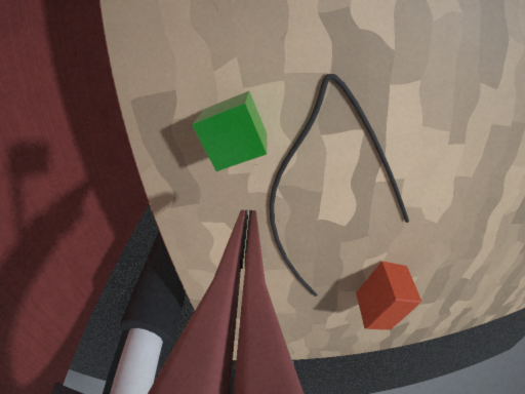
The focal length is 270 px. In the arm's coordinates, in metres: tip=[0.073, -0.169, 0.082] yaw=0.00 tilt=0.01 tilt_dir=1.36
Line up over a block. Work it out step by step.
Block: at (232, 131)
Spot straight below the gripper: (254, 161)
Gap right in the picture ≈ -0.012 m
Gap up in the picture ≈ 0.037 m
Picture right, in the arm's axes = (cos(yaw), sin(yaw)) = (cos(0.00), sin(0.00)) = (1.000, 0.000)
Picture up, in the arm's axes = (-sin(yaw), cos(yaw)) = (0.000, 1.000)
Move = gap right × picture right + gap up × picture up = -0.012 × (1.000, 0.000) + 0.037 × (0.000, 1.000) = (-0.012, 0.037) m
Target = tip + move = (0.073, -0.169) + (-0.012, 0.037) = (0.061, -0.132) m
Length of the move = √((-0.012)² + 0.037²) = 0.039 m
Already lined up (within 0.02 m)? 0.039 ≥ 0.02, so no
